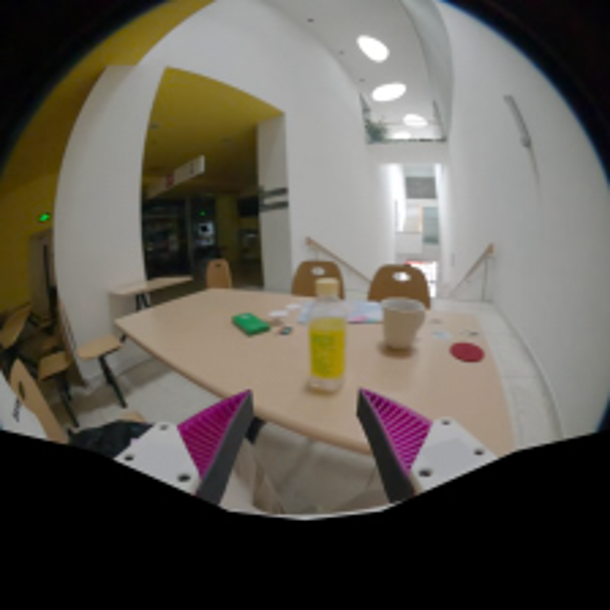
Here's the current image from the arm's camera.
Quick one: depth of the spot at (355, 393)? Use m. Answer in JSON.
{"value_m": 0.362}
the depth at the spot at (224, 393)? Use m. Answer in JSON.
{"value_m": 0.374}
